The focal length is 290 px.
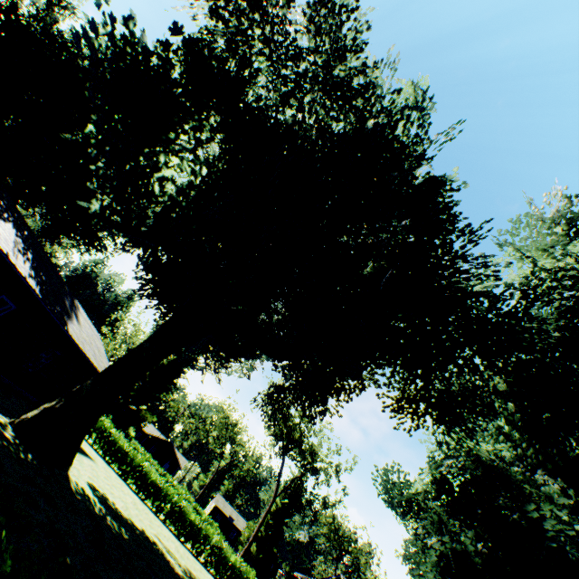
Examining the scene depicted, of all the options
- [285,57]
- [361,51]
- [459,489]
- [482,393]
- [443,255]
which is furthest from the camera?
[459,489]

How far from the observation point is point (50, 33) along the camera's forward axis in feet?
74.6

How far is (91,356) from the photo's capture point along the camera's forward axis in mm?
18969

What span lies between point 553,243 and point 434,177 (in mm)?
8955

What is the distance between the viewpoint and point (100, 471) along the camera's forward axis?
715 inches

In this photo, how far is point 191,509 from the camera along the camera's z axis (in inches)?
950

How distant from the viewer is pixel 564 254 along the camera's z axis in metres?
16.0

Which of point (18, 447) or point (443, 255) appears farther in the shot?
point (443, 255)

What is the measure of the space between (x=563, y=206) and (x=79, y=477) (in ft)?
106

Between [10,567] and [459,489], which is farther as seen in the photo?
[459,489]

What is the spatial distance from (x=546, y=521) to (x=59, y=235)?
48145mm

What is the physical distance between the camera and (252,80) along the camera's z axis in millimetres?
14375

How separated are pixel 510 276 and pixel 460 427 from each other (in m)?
9.72

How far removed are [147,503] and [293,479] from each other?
2164cm

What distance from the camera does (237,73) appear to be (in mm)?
13852

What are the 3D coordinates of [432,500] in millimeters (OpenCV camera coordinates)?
(12832, 18903, 25906)

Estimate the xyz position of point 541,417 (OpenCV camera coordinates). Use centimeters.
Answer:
(1460, 742, 1678)

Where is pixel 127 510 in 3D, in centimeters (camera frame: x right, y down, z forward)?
(-877, 1194, 1563)

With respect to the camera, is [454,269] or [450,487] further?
[450,487]

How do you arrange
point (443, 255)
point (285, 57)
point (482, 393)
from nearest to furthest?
1. point (285, 57)
2. point (443, 255)
3. point (482, 393)

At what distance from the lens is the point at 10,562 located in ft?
5.49

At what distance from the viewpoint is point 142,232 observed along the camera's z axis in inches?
522

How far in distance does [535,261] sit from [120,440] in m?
33.9
